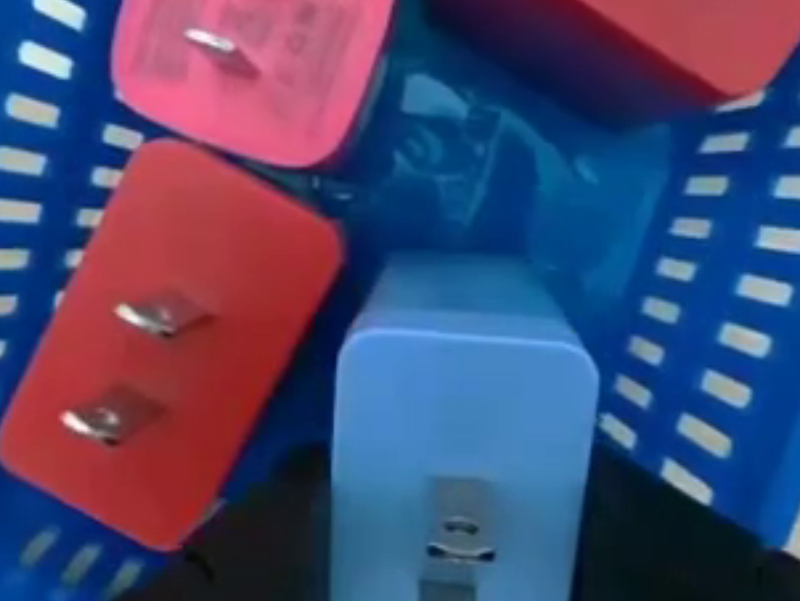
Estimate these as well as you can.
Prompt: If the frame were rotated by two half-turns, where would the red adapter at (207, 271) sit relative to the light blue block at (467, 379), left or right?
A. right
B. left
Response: B.

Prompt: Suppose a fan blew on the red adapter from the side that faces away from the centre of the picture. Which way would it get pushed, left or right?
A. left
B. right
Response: B.

